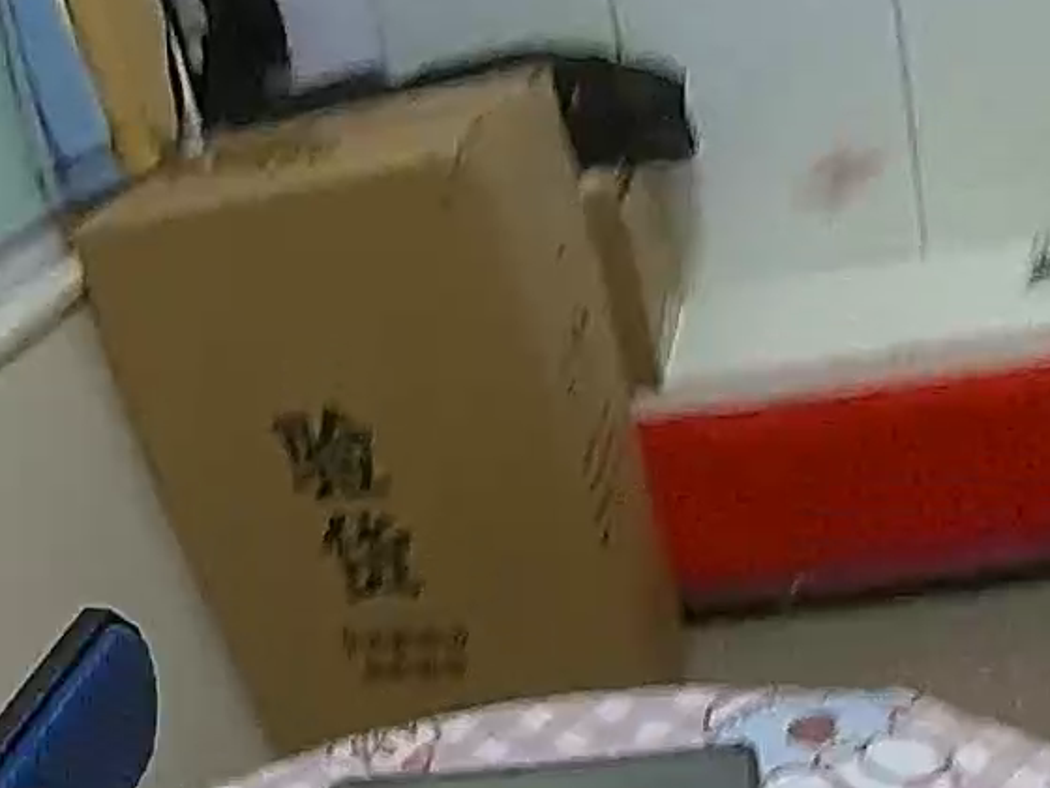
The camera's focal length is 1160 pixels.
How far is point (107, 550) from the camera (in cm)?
106.6
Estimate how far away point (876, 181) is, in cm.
162.9
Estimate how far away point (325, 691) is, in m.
1.220
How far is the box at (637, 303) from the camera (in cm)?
145.7
